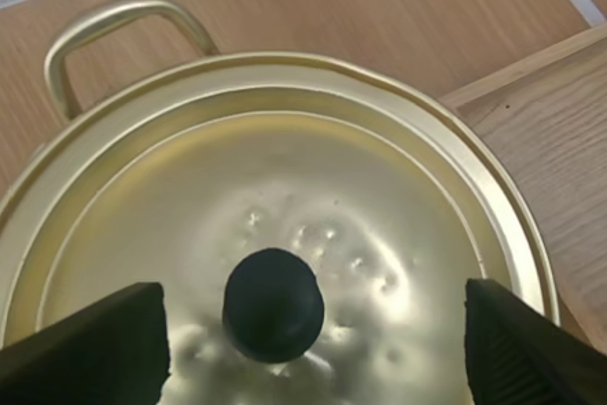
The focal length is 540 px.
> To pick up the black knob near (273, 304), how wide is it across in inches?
1.0 inches.
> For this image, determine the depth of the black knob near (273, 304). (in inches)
5.1 inches.
